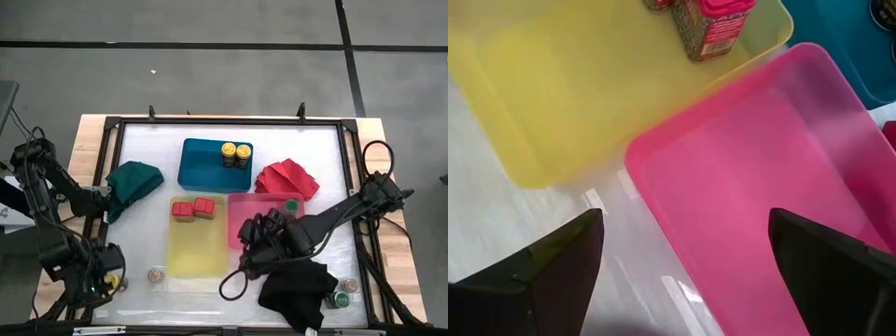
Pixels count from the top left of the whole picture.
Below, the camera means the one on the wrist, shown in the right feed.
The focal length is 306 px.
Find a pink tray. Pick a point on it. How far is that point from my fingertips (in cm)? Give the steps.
Where the fingertips would meet: pixel (688, 221), depth ≈ 10.9 cm
Pink tray: pixel (777, 187), depth ≈ 29.4 cm
Ahead = object depth - fingertip depth = 29.4 - 10.9 = 18.5 cm
Right of the fingertips ≈ 10.4 cm
Down from the fingertips ≈ -0.1 cm
Total distance = sqrt(ahead^2 + right^2 + down^2) = sqrt(18.5^2 + 10.4^2 + (-0.1)^2) = 21.2 cm
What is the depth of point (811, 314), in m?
0.082
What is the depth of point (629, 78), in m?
0.302
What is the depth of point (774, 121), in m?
0.302
